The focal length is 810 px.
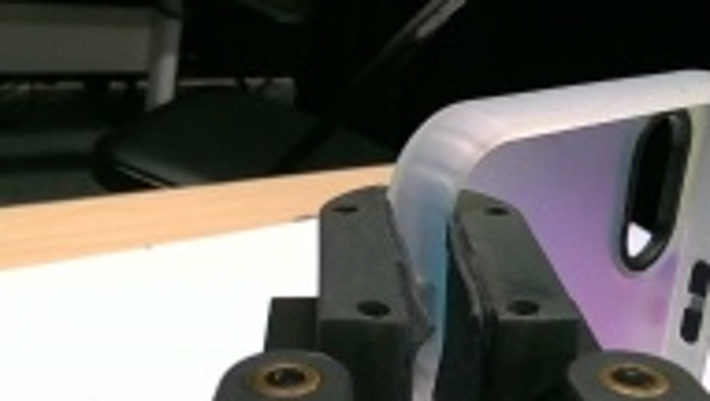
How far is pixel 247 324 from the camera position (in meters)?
0.423

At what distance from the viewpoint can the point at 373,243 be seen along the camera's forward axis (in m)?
0.100

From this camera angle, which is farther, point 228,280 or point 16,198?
point 16,198

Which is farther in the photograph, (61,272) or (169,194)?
(169,194)

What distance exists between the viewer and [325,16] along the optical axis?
1.626 m

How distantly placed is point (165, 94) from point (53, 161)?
310 millimetres

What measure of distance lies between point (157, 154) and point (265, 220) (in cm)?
56.0

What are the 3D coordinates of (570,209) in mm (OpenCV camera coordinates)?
(40, 2, 149)

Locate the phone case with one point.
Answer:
(618, 213)

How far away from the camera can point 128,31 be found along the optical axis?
181.6 centimetres

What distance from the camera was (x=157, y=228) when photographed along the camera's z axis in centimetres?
52.2

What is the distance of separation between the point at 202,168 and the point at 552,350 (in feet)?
3.339

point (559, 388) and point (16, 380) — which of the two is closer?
point (559, 388)

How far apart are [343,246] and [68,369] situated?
0.301 meters

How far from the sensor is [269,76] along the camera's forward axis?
2566 millimetres

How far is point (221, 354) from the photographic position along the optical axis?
39.4cm

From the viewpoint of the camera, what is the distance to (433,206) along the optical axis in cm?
10.4

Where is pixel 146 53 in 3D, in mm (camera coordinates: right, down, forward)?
(-475, -332, 1876)
